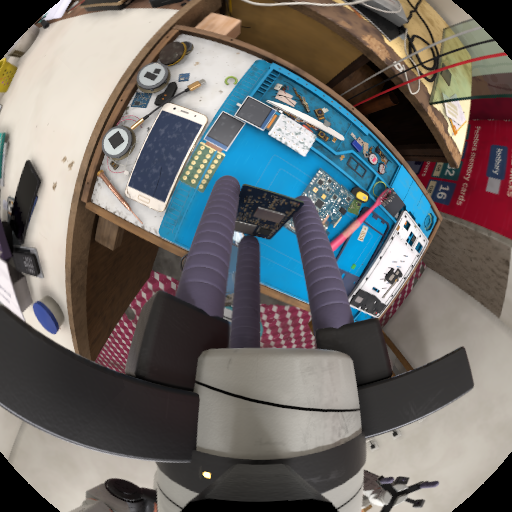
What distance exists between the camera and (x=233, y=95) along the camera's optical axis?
0.624ft

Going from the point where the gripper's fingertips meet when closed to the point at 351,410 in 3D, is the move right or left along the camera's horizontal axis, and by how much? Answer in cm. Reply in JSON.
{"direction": "right", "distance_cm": 2.1}

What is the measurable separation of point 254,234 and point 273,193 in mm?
57

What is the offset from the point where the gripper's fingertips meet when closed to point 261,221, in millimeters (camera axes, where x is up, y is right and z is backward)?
(-10, 1, 5)

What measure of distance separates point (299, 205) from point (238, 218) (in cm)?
4.5

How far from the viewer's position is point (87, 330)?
36.6cm

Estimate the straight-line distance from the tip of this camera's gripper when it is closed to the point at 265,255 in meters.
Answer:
0.148

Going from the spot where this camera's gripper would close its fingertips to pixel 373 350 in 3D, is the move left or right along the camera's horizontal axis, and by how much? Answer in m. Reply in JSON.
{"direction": "right", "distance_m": 0.036}

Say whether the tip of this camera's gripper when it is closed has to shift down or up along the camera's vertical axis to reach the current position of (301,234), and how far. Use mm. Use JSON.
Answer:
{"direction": "down", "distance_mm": 22}

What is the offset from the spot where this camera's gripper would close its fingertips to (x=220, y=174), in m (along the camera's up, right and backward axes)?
(0.071, -0.048, -0.094)

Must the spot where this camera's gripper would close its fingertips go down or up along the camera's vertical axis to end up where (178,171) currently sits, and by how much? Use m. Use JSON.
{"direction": "up", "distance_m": 0.074}

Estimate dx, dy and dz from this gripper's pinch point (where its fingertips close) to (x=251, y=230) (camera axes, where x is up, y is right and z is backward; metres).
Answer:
(-0.015, -0.006, -0.008)

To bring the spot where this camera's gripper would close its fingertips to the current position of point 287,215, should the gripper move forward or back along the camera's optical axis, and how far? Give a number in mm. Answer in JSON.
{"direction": "back", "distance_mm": 18}

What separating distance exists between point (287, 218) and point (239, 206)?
32 millimetres

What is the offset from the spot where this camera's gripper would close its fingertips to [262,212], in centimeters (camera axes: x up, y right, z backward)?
(-0.7, 0.1, 1.9)

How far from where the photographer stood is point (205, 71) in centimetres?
17.2

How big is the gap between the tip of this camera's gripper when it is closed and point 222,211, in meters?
0.057

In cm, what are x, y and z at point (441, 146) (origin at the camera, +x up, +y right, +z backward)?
(22.3, 37.7, -21.7)

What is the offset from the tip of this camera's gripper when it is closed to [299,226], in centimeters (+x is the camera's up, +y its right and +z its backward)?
(-1.7, 2.1, 3.2)

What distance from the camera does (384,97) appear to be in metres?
0.390
